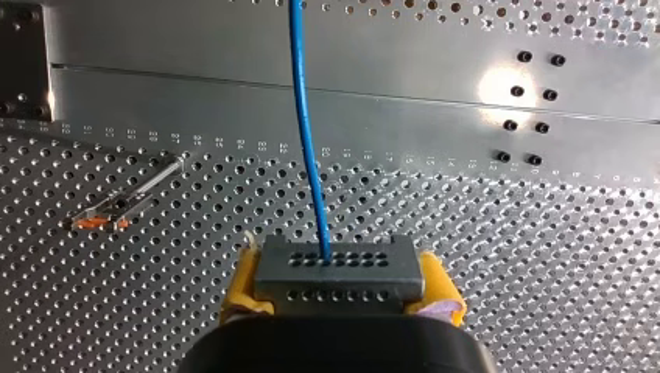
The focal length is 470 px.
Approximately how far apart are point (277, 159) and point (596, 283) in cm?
35.0

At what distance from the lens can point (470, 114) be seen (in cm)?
43.0

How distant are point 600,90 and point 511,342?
10.58 inches

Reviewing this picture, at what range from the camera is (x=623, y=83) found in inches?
16.65

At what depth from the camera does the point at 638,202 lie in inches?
18.02

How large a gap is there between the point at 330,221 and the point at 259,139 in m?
0.11

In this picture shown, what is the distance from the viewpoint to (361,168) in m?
0.45

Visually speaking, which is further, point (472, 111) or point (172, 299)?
point (172, 299)

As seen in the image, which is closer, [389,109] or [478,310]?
[389,109]

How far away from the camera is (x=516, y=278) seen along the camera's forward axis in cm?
48.2

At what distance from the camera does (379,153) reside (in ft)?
1.45

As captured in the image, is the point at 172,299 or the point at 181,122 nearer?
the point at 181,122

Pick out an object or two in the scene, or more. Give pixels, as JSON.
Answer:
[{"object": "connector", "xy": [340, 272]}, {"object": "blue cable", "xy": [307, 132]}]

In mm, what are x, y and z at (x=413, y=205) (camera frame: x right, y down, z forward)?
(79, 6, 457)

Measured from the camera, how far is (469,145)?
0.44 m

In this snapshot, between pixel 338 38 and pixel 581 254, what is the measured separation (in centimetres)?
32.1

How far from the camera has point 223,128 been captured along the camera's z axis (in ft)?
1.42

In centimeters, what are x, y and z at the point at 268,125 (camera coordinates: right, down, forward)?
(-5.9, -6.9, 43.2)
